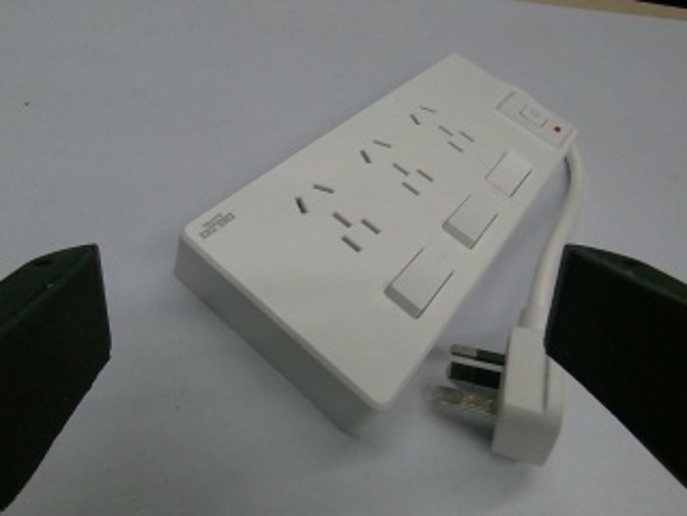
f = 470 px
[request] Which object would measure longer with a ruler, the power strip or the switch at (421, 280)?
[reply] The power strip
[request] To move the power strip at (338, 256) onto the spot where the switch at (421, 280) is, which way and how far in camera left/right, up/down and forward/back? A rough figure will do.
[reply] Right: 1 inch; down: 0 inches; forward: 0 inches
